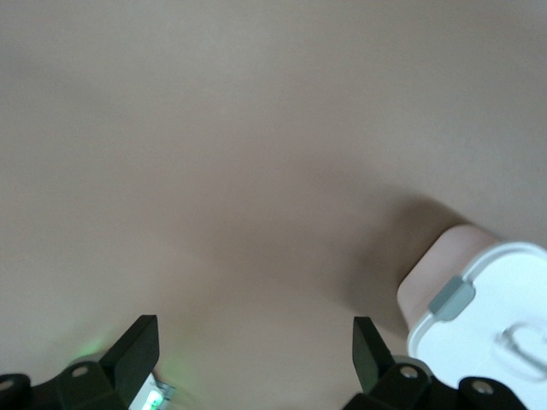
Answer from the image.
[INFO] measured depth of the clip at pixel (x=449, y=299) (millimetres): 444
[INFO] physical length of the clip at pixel (x=449, y=299) (millimetres): 68
